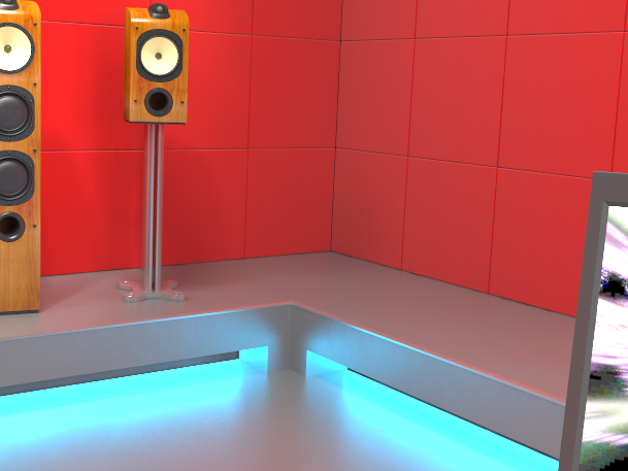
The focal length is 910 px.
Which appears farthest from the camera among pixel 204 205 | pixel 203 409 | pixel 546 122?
pixel 204 205

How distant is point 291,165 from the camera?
423 centimetres

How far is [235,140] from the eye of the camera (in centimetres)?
402

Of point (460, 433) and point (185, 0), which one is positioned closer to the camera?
point (460, 433)

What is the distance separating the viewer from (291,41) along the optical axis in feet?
13.5

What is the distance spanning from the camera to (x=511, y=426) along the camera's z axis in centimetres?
256

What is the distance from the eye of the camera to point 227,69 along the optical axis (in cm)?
394

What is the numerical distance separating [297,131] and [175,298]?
1248 mm

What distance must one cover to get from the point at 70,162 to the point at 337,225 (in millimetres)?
1379

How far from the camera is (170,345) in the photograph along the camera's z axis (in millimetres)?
3065

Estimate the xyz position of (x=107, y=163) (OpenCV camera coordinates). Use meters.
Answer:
(-0.84, -0.29, 3.67)

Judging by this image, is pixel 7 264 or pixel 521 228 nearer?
pixel 7 264

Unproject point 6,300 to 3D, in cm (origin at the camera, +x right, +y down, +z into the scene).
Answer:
(-102, 22, 296)

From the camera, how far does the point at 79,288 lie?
3412 millimetres

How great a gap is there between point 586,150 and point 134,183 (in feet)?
5.78

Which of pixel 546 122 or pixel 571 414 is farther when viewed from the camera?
pixel 546 122

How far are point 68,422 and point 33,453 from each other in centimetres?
25

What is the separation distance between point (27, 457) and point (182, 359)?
2.41ft

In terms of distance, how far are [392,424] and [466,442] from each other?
240 mm

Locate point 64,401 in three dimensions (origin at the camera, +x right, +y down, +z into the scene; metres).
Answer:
(-0.81, 0.54, 2.92)

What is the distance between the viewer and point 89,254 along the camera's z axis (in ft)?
12.1

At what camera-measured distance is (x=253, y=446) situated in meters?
2.65

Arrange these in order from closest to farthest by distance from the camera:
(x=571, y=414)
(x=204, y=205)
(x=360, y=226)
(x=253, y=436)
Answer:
(x=571, y=414)
(x=253, y=436)
(x=204, y=205)
(x=360, y=226)
